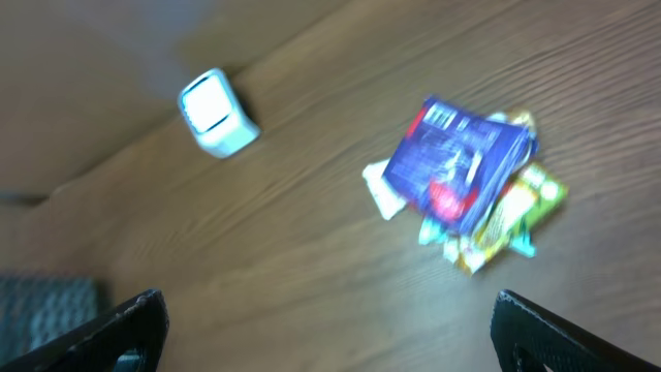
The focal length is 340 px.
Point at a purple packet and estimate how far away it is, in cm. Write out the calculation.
Location: (460, 153)
Endpoints: (424, 213), (481, 118)
Size in pixels = √((481 − 424)² + (213 − 118)²) = 111 px
Real size ≈ 11.5 cm
Depth = focal length × real size / size in pixels = 340 × 11.5 / 111 = 35.2 cm
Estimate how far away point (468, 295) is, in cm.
40.7
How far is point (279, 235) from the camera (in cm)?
54.8
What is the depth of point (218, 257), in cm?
59.4
